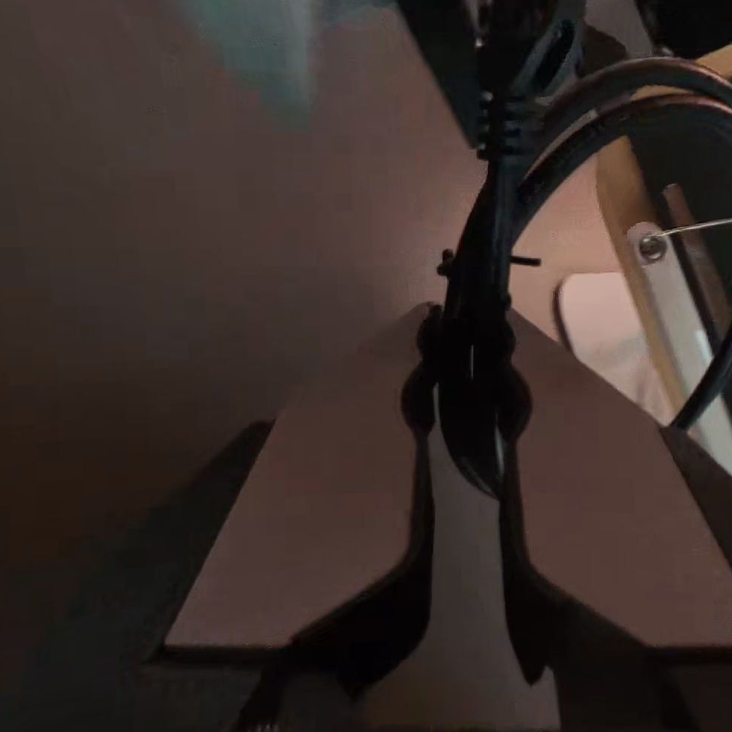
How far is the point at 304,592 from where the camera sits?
71 millimetres

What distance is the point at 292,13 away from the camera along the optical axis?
0.232 feet

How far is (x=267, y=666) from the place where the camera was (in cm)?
6.5

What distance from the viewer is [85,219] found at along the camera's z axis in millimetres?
213

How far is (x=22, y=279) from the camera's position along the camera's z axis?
0.198 metres

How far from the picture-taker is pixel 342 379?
0.354 feet

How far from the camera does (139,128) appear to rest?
234mm

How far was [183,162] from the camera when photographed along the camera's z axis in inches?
9.41

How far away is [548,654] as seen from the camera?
70 mm

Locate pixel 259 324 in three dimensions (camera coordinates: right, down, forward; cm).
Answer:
(-3.6, -1.5, 23.5)
